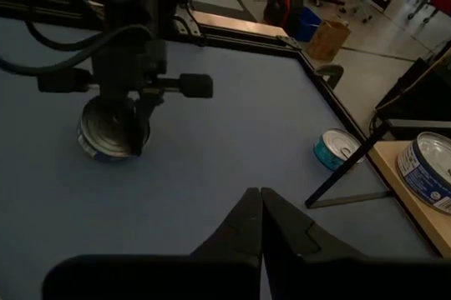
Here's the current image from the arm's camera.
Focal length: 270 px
The blue-labelled can at column 449, row 180: how far in front of the fingers, along the direction the hand points, in centimeters? No need to be exact. Digits only.
=> 13
How far apart sideways are the gripper tips and the blue-labelled can at column 449, row 180, and in what direction, in centimeters? No need to be exact. Digits only. Use signs: + is left.
=> -19
How far to the side of the end effector does the tin at column 102, row 141 lie, in centimeters? No need to be exact. Digits only. Count left as positive.
=> +17
Project the fingertip-to-tin at column 102, row 141 vector onto the approach axis: how long is it, in centimeters? No need to be exact. Digits only.
=> 23
